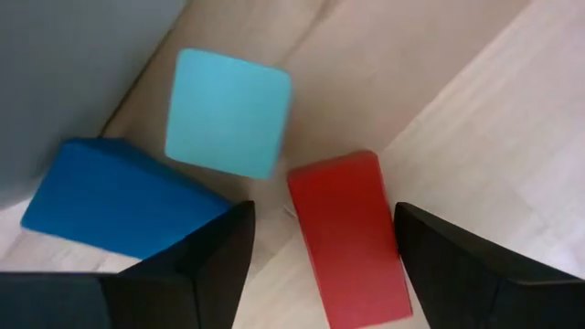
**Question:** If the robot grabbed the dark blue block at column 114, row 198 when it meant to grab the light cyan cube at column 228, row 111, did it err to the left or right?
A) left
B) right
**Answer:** A

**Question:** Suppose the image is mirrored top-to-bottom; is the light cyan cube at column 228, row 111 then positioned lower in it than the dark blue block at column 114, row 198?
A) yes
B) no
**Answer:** A

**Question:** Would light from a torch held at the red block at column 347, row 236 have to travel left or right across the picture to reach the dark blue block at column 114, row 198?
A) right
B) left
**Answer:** B

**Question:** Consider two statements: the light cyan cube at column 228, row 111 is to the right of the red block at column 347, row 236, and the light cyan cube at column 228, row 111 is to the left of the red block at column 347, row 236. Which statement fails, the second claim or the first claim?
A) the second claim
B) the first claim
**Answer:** B

